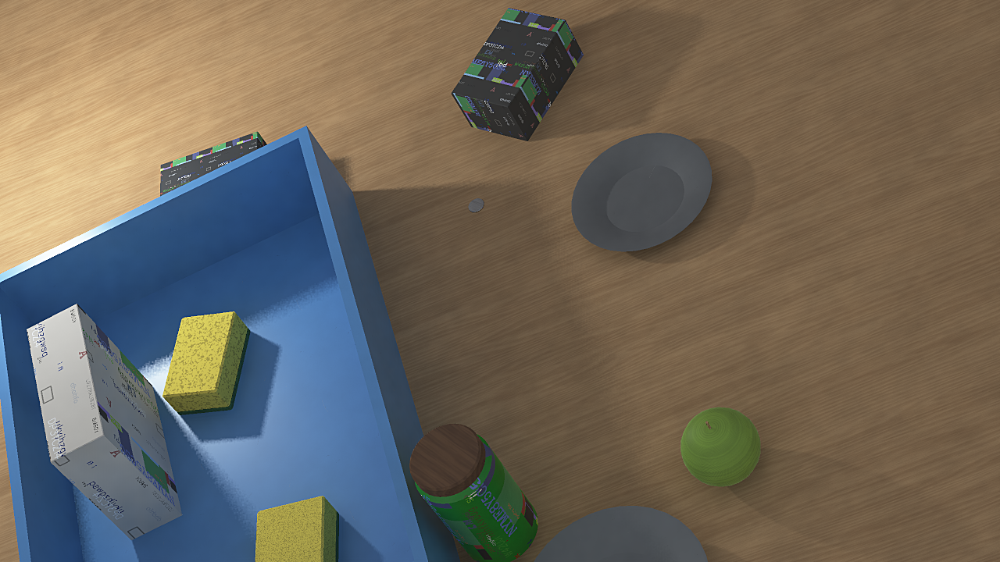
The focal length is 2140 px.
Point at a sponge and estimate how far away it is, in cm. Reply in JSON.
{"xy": [206, 364], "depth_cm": 227.8}
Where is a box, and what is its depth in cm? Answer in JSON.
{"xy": [102, 423], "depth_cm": 211.4}
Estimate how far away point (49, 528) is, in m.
2.19
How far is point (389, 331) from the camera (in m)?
2.24
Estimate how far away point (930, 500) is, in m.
1.91
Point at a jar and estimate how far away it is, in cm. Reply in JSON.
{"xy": [473, 494], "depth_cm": 194.3}
